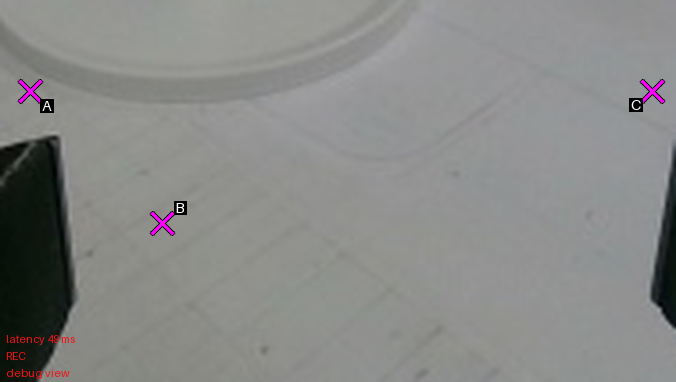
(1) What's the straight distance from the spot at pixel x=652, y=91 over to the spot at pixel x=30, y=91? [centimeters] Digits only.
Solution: 25.2
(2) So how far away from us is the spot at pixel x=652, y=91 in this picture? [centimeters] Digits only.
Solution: 31.8
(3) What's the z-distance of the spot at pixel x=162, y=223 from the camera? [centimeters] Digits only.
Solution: 25.9
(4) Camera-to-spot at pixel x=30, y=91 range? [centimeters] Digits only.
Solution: 31.1
